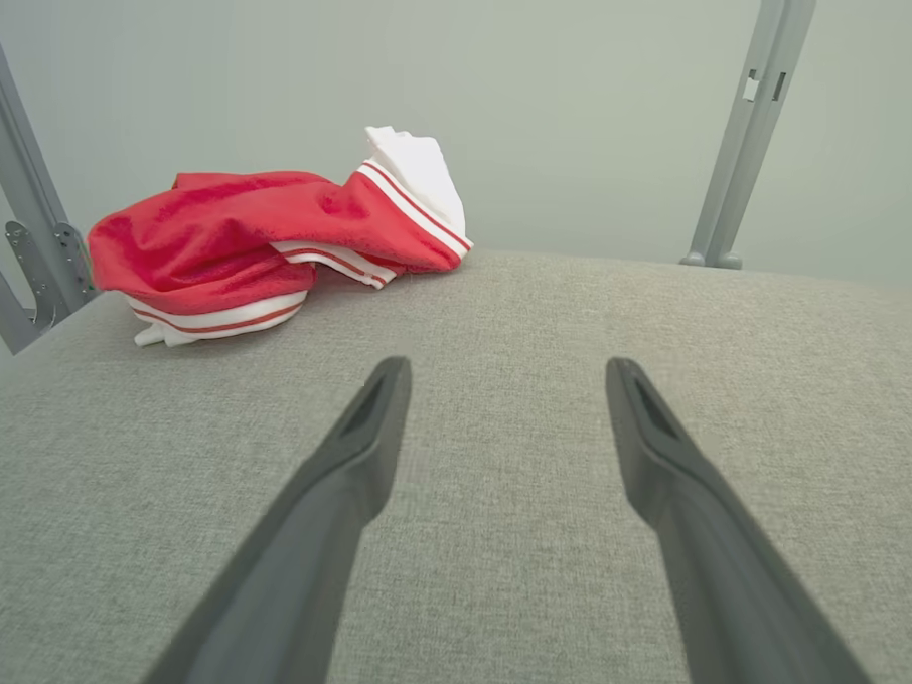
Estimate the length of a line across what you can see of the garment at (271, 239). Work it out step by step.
True size ≈ 23.1 cm
Opposite edges: (96, 282), (456, 194)
Apparent size = √((456 − 96)² + (282 − 194)²) = 371 px
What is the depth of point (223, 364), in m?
0.254
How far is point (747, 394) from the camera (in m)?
0.255
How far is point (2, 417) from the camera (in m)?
0.220
